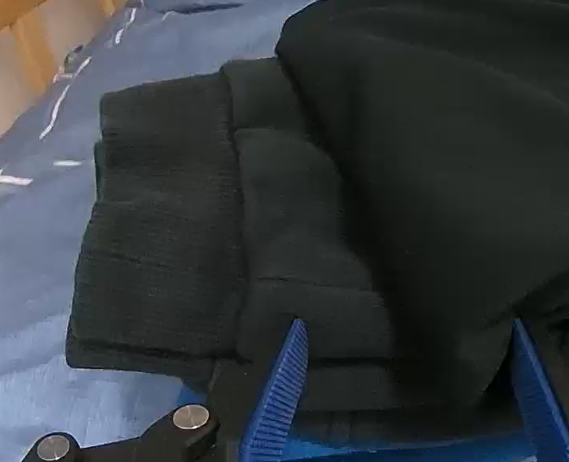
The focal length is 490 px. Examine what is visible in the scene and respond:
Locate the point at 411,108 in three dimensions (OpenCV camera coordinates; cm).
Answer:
(3.4, -3.4, 12.7)

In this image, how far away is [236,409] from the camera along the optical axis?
82 mm

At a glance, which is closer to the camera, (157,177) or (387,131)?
(387,131)

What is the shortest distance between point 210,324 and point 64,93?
54.6 cm

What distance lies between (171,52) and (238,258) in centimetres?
47.7

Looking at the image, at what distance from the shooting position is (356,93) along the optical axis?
137mm

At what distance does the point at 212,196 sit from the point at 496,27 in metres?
0.109

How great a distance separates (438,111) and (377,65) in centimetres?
2.6

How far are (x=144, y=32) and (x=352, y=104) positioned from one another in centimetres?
58.4

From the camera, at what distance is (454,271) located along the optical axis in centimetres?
10.6

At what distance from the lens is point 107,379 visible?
0.247 meters

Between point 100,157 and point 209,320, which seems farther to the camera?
point 100,157

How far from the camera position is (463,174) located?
0.371 ft

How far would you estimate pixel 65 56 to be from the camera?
77.7cm

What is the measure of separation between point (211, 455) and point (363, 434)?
7.8cm

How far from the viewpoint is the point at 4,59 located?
64.6 centimetres

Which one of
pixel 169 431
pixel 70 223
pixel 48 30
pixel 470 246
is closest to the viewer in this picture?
pixel 169 431

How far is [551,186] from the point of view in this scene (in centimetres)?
10.5

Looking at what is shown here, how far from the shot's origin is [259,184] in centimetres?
14.1

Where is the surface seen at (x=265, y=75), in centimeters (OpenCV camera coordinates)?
(-0.8, -5.3, 16.3)

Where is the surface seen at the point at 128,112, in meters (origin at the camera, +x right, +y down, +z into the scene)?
(-0.054, -0.038, 0.157)

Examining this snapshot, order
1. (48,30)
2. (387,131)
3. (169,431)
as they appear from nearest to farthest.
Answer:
1. (169,431)
2. (387,131)
3. (48,30)

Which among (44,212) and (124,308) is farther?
(44,212)
